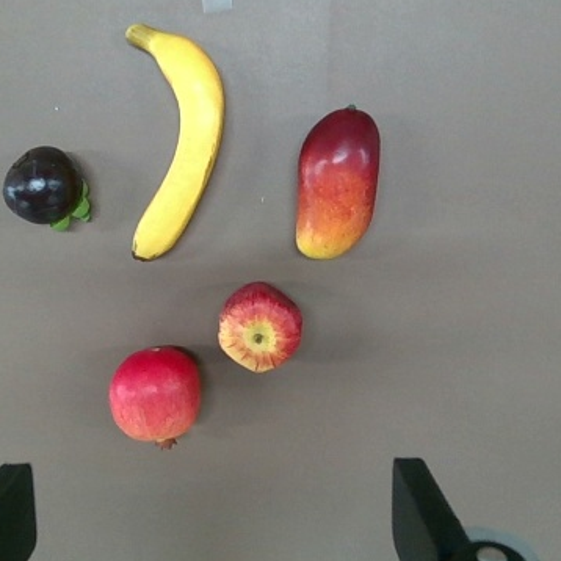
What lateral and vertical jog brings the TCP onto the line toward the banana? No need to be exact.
Left 4 centimeters; up 17 centimeters
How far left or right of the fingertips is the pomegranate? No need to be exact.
Left 7 centimeters
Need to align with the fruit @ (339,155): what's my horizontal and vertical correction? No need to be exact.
Right 7 centimeters; up 10 centimeters
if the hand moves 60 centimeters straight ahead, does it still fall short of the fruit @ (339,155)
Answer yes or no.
No
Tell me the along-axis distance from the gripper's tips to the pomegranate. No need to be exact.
31 centimeters
